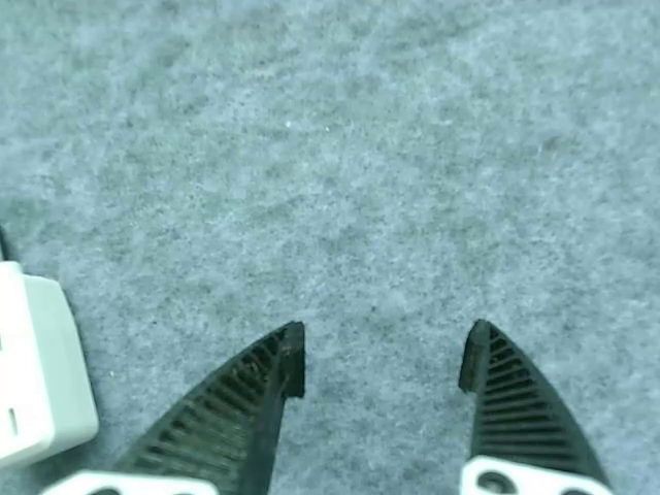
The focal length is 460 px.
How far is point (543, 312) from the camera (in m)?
0.132
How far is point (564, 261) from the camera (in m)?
0.133
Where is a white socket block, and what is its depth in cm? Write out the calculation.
Pixel: (31, 361)
Opposite edges: (49, 279), (49, 456)
Size in the image = 456 - 279 = 177 px
Actual size: about 4.9 cm
Distance = focal length * actual size / size in the image = 460 * 4.9 / 177 = 12.7 cm
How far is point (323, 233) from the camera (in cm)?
13.9
